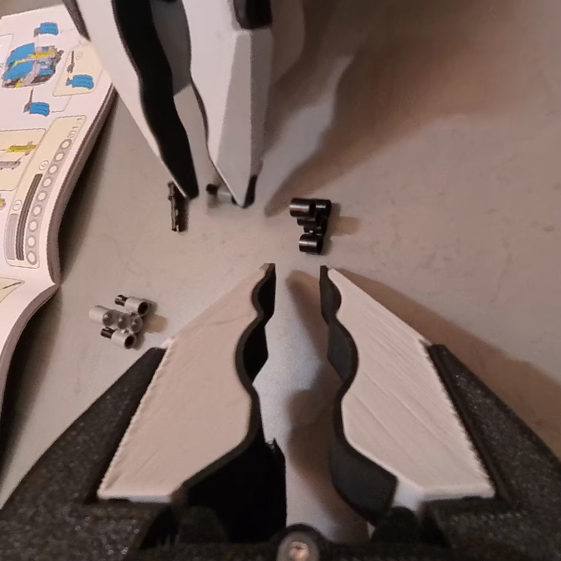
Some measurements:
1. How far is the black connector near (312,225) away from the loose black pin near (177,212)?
7.0 cm
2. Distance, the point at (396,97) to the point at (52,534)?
18.0 cm
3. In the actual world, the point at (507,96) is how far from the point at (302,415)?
14.7 cm
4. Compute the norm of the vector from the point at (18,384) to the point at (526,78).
26.9 cm
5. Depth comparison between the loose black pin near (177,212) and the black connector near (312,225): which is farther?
The loose black pin
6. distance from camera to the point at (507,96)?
14.9 cm
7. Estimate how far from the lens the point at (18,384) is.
20.2 cm
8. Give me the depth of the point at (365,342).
9.4 cm
